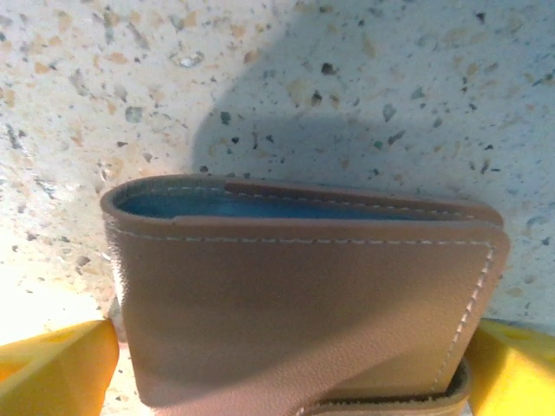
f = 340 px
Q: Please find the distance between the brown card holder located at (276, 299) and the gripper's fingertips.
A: 3.5 cm.
